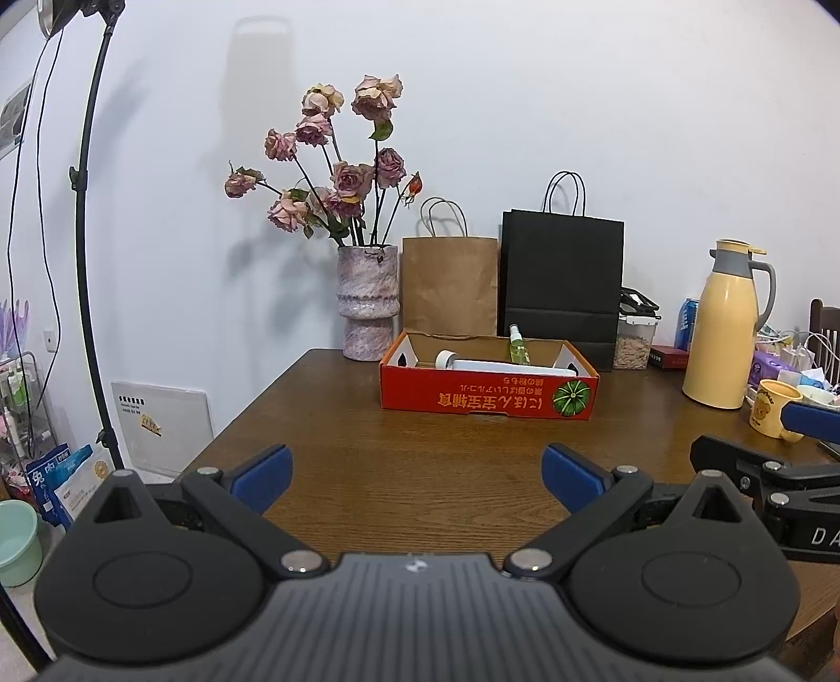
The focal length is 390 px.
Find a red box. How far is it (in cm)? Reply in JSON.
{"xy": [487, 395], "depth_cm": 56.6}
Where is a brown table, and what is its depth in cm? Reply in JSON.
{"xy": [420, 446], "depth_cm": 48.8}
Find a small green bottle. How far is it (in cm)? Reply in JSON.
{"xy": [519, 346], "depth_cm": 72.7}
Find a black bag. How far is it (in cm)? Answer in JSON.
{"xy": [561, 286], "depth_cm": 76.1}
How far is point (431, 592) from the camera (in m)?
0.051
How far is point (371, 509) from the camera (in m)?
0.367
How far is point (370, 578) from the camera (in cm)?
5.4
